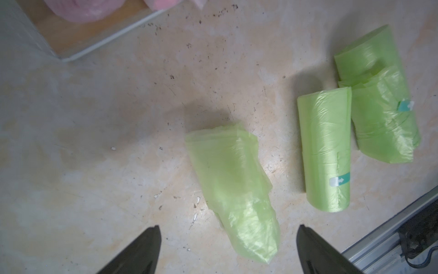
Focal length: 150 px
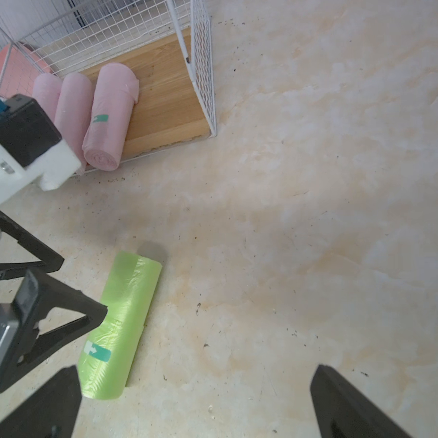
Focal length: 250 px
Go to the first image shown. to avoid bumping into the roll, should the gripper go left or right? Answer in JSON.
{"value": "left"}
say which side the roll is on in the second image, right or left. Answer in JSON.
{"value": "left"}
